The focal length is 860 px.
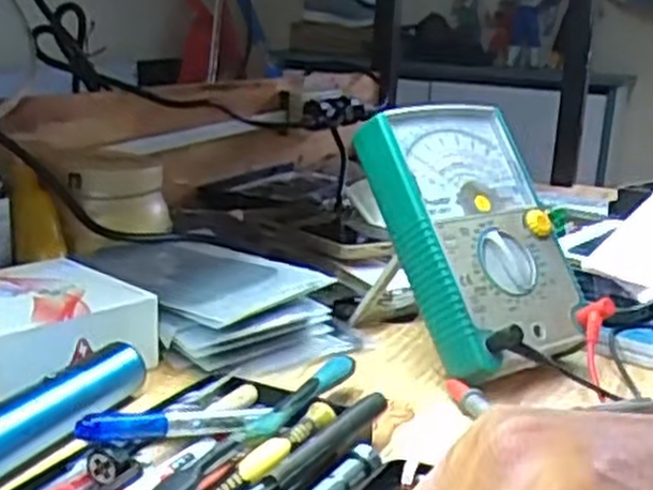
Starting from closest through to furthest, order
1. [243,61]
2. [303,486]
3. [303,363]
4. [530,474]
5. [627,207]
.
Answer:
[530,474], [303,486], [303,363], [627,207], [243,61]

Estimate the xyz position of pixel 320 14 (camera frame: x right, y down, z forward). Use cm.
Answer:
(-1.6, -65.3, 247.2)

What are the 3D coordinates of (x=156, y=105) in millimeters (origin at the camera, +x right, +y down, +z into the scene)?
(-152, -125, 785)

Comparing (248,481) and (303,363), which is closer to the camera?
(248,481)

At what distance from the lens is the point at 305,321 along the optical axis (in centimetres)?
51.0

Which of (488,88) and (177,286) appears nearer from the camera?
(177,286)

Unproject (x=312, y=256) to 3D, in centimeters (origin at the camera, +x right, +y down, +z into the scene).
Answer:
(-1.2, 0.9, 69.5)

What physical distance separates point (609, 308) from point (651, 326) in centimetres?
8.3

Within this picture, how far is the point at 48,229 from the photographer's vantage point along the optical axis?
0.627 m

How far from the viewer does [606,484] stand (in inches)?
7.05

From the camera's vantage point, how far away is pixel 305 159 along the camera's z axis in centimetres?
112.5

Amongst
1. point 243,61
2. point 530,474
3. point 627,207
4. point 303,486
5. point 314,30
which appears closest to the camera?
point 530,474

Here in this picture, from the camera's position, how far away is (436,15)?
249.2 centimetres

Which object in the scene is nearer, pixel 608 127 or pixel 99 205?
pixel 99 205

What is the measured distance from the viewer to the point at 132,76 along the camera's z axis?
2.563 m

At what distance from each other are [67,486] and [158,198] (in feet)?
1.158

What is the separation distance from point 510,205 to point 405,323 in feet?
0.388

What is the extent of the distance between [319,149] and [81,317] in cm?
68.7

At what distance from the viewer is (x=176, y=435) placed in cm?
37.7

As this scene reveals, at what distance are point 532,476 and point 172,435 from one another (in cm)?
22.5

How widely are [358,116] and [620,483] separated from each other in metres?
0.936

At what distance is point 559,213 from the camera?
0.897m

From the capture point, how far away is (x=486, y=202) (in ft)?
1.717
